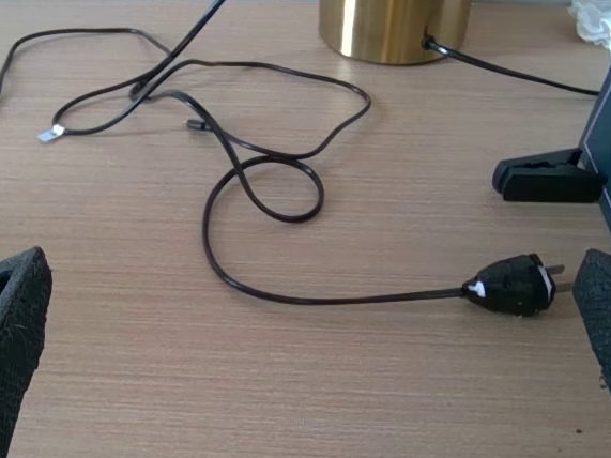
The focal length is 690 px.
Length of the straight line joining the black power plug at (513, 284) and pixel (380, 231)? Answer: 8.5 cm.
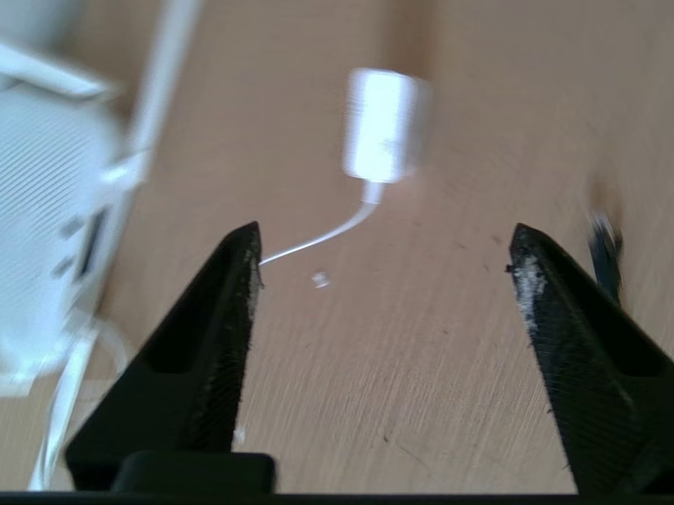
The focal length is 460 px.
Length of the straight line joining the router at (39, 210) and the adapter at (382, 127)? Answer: 27.9 cm.
